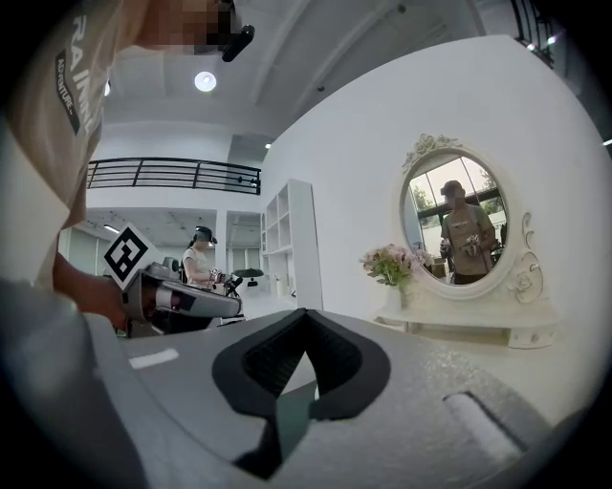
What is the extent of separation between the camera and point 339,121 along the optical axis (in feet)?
3.268

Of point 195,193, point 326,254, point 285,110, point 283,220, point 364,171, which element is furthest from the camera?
point 285,110

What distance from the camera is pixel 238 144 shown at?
3524 mm

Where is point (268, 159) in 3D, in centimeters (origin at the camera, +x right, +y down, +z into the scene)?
(-80.8, -176.6, 281.7)

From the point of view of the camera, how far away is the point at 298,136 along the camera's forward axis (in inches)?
65.22

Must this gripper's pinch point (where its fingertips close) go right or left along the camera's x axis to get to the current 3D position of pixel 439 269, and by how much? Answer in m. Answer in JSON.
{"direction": "right", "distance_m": 0.575}

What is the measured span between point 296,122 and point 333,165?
128.9 cm

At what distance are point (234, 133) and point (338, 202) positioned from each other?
4.276 m

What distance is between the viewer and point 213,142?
10.339ft

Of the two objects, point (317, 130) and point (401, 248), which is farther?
point (317, 130)

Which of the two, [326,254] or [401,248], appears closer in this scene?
[401,248]

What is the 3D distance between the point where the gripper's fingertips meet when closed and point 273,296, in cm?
168.0

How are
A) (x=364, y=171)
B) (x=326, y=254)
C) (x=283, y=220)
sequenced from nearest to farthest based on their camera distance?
(x=364, y=171)
(x=326, y=254)
(x=283, y=220)

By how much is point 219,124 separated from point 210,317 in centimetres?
488.9

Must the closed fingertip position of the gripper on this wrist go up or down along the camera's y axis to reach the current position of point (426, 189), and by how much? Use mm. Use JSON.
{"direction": "up", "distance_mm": 288}

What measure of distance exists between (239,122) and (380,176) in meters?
4.364

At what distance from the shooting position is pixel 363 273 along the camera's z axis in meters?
0.856

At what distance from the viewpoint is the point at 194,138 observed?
113.29 inches

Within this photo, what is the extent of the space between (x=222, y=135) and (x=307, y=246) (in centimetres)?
441.5

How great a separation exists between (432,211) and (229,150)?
180.56 inches

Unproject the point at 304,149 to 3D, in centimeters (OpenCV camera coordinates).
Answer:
(-1.5, -106.1, 151.0)

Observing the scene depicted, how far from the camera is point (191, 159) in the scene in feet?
9.053

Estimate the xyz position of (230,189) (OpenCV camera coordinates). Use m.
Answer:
(-1.739, -1.197, 3.040)

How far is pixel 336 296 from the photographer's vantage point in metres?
1.071

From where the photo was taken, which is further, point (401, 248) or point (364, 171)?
point (364, 171)

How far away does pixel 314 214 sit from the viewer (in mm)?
1333

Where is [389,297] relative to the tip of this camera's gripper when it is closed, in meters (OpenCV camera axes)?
(0.379, 0.198, 0.459)
